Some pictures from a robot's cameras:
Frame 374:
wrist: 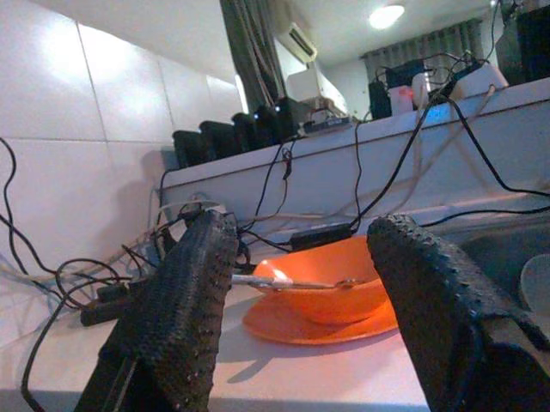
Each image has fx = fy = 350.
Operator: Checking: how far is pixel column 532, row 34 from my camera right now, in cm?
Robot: around 67.8 centimeters
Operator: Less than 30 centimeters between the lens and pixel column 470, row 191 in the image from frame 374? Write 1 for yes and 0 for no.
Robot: 0
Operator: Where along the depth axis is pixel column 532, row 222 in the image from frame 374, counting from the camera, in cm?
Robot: around 58.1 centimeters
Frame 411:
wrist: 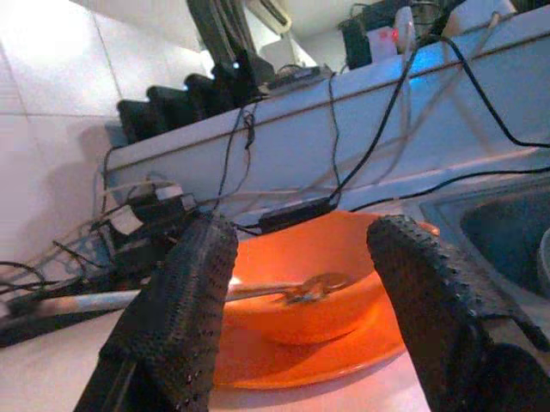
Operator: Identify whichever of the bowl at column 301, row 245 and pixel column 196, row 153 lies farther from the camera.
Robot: pixel column 196, row 153
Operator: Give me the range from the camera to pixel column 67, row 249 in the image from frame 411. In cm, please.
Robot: around 62.9 centimeters
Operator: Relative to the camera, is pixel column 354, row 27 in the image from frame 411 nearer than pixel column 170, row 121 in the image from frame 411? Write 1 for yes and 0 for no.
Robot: 1
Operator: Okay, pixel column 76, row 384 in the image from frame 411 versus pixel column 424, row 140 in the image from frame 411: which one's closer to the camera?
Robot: pixel column 76, row 384 in the image from frame 411
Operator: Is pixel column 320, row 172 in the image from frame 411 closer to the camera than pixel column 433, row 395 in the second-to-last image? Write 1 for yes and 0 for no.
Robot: 0
